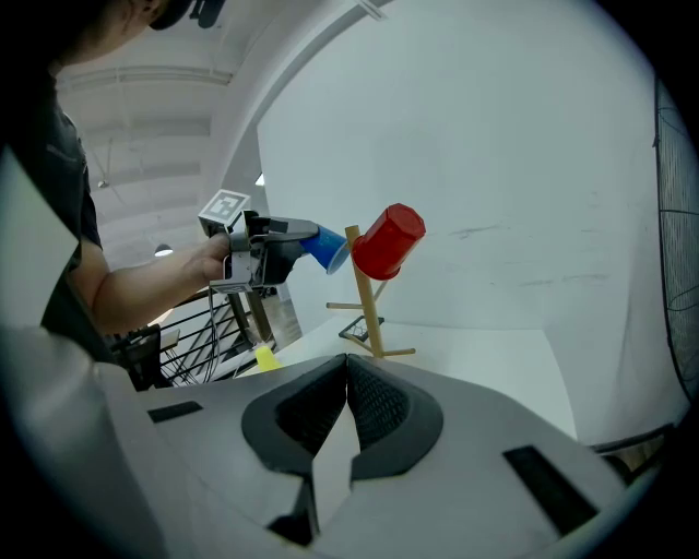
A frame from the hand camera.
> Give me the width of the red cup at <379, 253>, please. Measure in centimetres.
The red cup at <379, 253> is approximately 5.1 cm in width.
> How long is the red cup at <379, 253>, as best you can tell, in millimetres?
The object referred to as the red cup at <379, 253> is roughly 93 mm long.
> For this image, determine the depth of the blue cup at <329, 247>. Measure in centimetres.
Measured from the camera, the blue cup at <329, 247> is 25.2 cm away.
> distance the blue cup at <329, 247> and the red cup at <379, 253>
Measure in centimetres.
The estimated distance from the red cup at <379, 253> to the blue cup at <329, 247> is 9.7 cm.
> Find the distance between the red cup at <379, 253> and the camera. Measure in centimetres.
Measured from the camera, the red cup at <379, 253> is 18.3 cm away.
